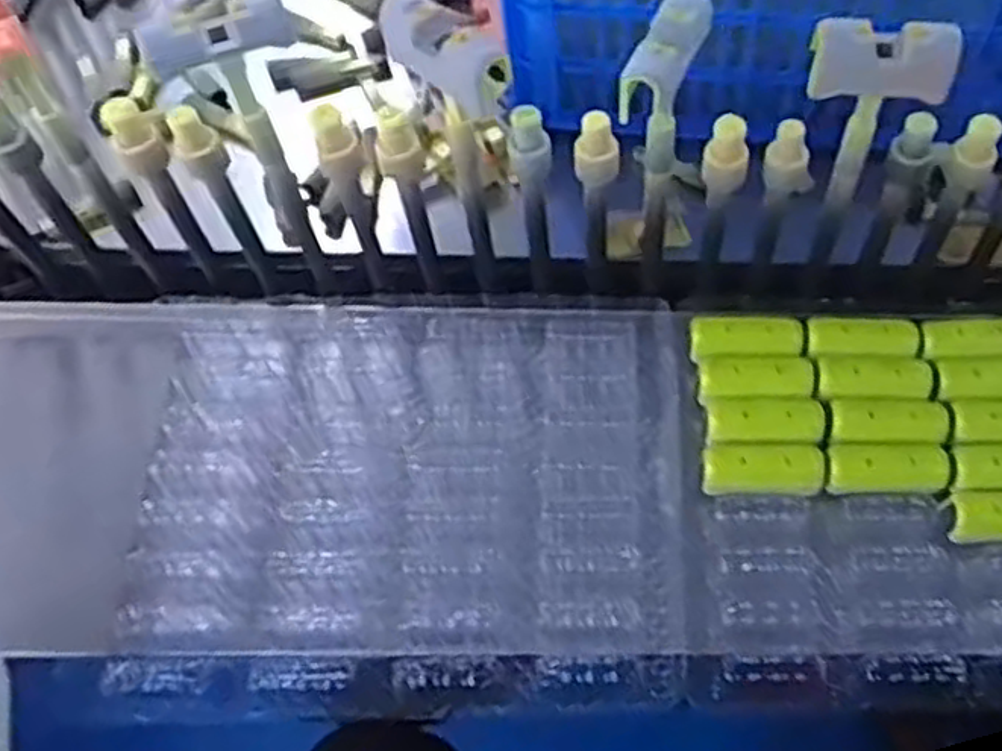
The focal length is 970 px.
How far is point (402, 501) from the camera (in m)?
0.619
